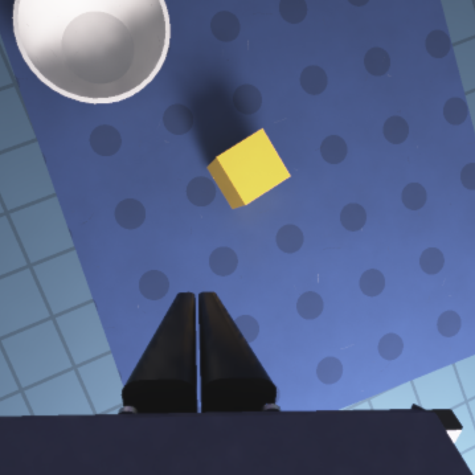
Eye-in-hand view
the block left-right relation to gripper: Right.
the bowl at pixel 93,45 distance to camera: 279 millimetres.
distance from fingertips to the spot at pixel 196,101: 198 millimetres.
measured fingertip distance to the spot at pixel 185,225: 153 millimetres.
L/R offset from the jaws to the bowl: Left 73 millimetres.
lens-to-block distance: 264 millimetres.
the spot at pixel 390,398 horizontal side vs hand: Right.
